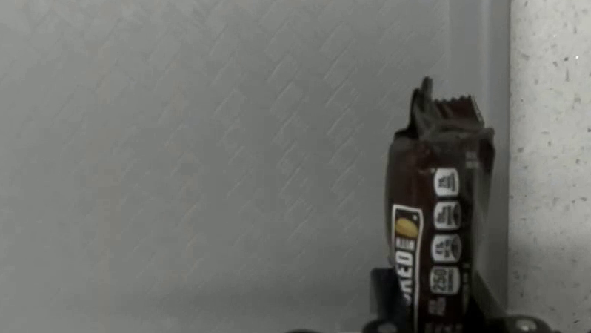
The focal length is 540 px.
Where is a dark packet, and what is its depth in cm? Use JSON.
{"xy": [443, 147], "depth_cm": 13.0}
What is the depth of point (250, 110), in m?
0.23
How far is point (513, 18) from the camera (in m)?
0.23
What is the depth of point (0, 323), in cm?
24.6
